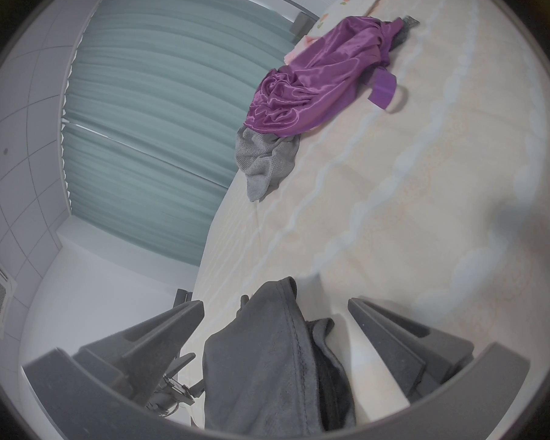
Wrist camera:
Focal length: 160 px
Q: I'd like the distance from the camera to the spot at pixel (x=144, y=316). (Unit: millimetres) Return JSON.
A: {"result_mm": 1555}
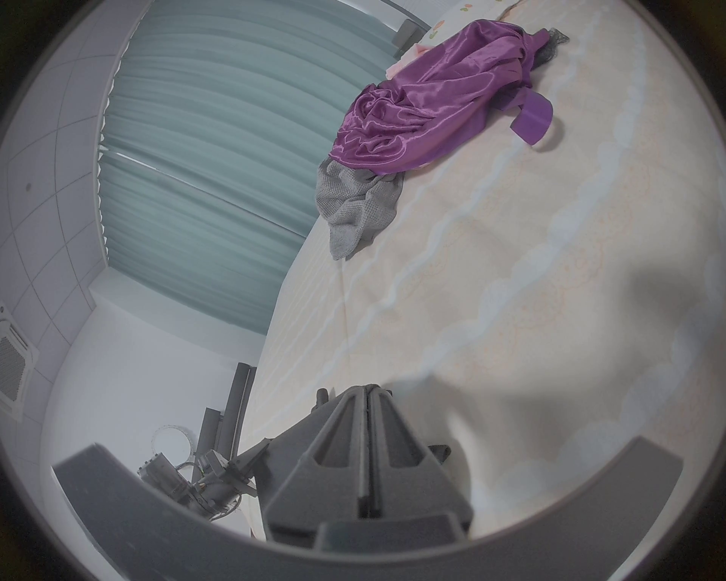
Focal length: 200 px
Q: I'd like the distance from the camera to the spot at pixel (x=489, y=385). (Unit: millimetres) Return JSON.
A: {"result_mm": 76}
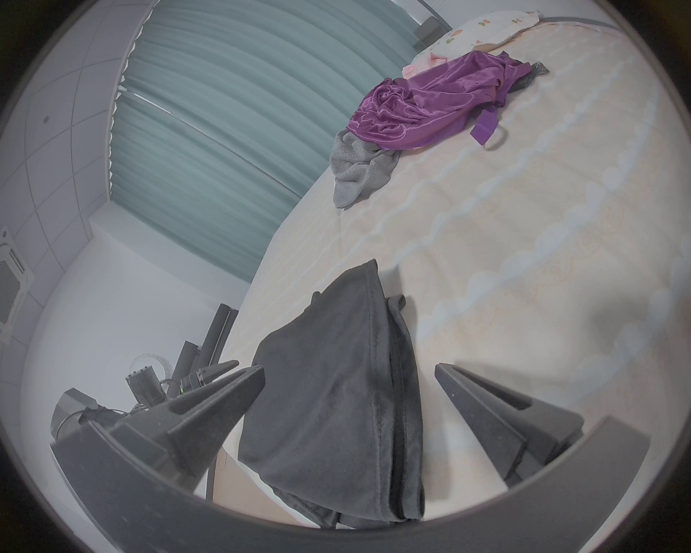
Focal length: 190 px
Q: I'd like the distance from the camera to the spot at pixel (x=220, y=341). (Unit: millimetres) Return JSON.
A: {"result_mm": 1979}
